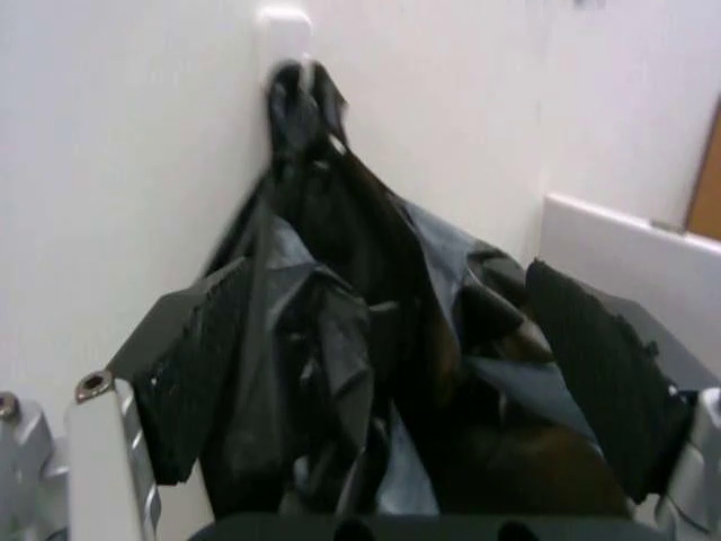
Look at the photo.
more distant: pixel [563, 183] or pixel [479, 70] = pixel [563, 183]
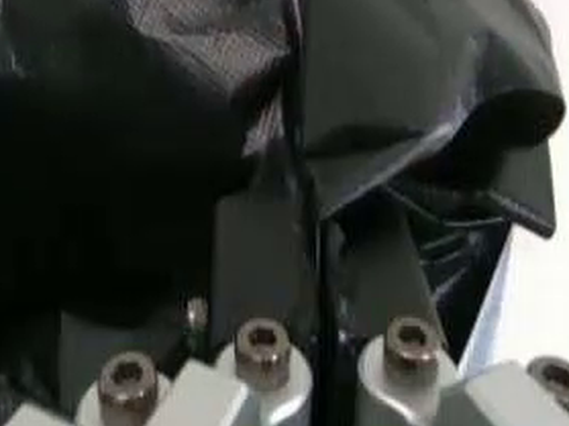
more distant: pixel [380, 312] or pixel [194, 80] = pixel [194, 80]
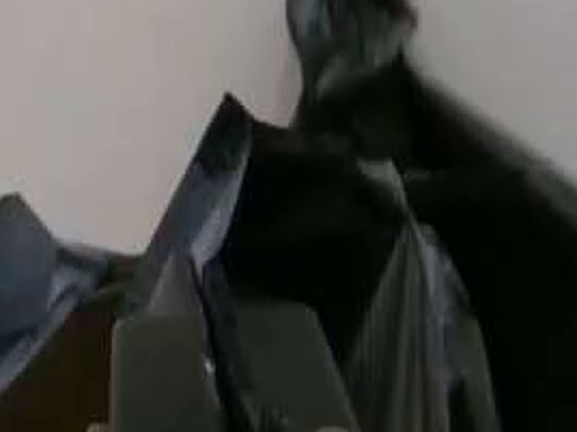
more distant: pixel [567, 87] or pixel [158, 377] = pixel [567, 87]
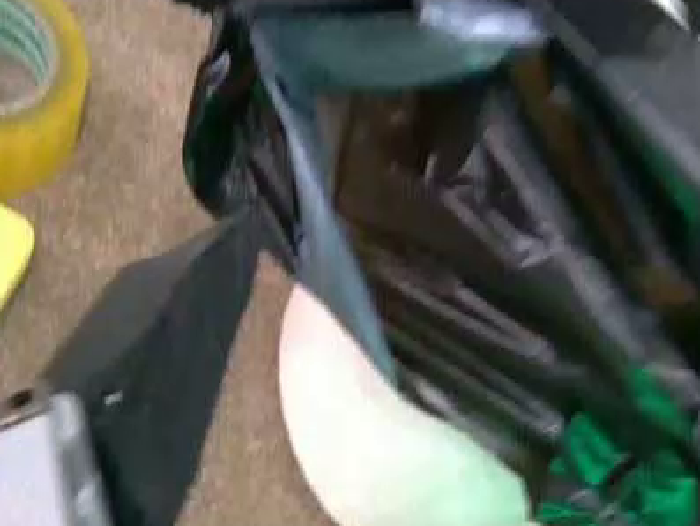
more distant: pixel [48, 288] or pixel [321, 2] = pixel [48, 288]
